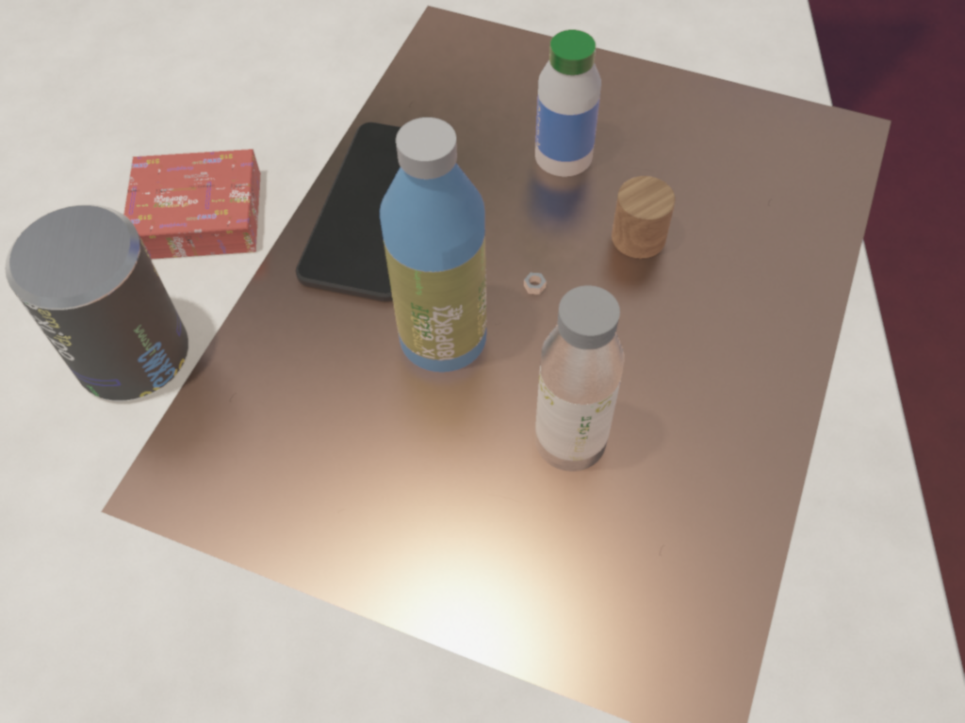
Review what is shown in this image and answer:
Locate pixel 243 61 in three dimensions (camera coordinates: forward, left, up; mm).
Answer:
(775, 193, 242)

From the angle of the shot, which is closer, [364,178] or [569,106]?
[569,106]

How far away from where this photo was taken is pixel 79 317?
1.728 feet

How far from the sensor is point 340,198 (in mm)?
685

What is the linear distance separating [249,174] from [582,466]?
0.312 metres

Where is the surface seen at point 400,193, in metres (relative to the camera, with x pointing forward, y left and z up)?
(0.500, 0.043, 0.088)

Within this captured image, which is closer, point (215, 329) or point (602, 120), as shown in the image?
point (215, 329)

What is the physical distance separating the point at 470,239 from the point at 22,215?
372 mm

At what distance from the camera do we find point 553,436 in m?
0.549

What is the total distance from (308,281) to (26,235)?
0.581ft

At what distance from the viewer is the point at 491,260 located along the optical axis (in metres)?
0.664

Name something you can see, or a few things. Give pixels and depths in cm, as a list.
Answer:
- nut [534,288]: 64.3 cm
- bottle [435,249]: 51.1 cm

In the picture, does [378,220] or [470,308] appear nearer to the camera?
[470,308]

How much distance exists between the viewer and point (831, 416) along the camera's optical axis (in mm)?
597

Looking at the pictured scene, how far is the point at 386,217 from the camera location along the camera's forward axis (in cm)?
51.6

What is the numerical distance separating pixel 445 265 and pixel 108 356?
0.683ft

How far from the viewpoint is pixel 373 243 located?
663 mm

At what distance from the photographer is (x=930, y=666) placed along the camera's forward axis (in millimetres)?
516
